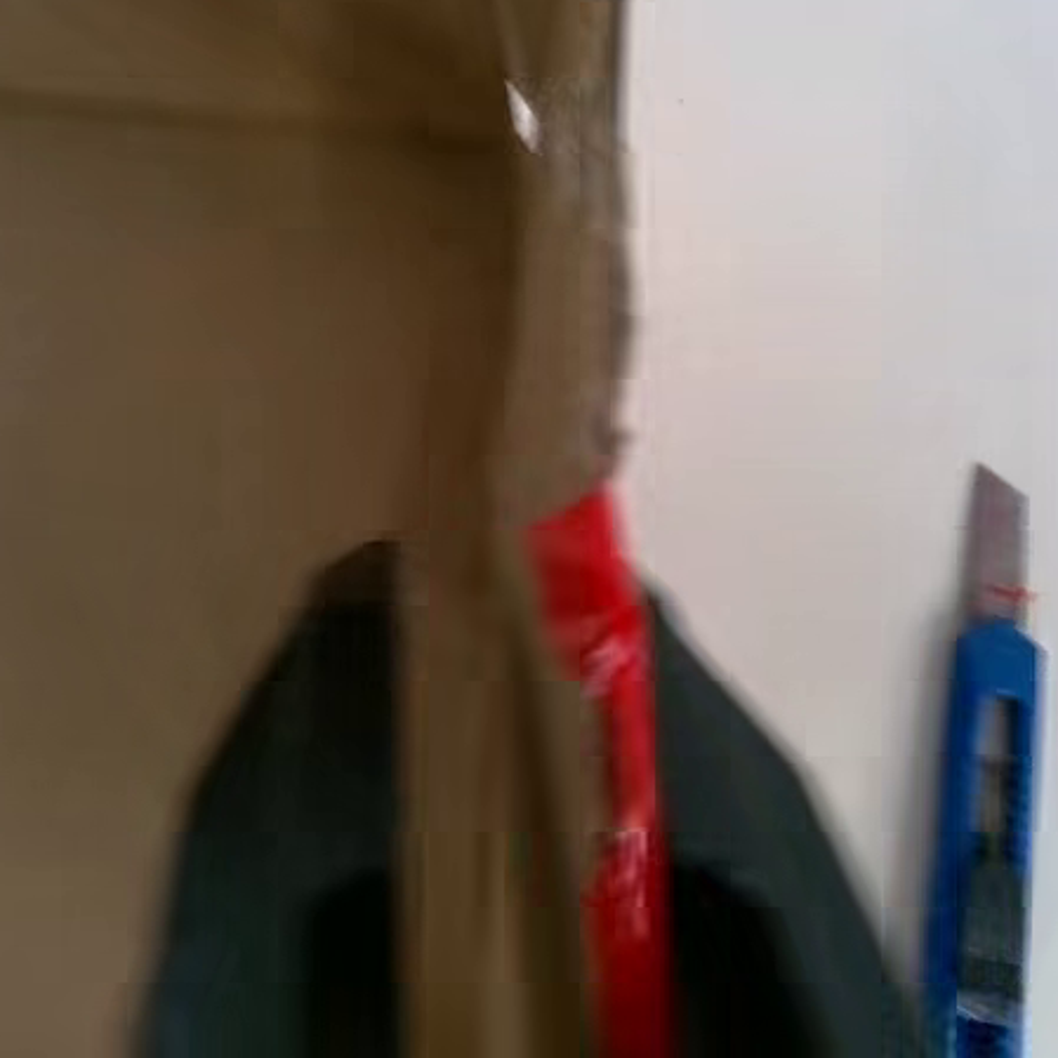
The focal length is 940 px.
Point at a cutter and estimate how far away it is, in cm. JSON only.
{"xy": [971, 799], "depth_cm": 16.7}
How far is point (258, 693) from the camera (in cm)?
7.5
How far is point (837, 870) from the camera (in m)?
0.06
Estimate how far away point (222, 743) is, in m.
0.07
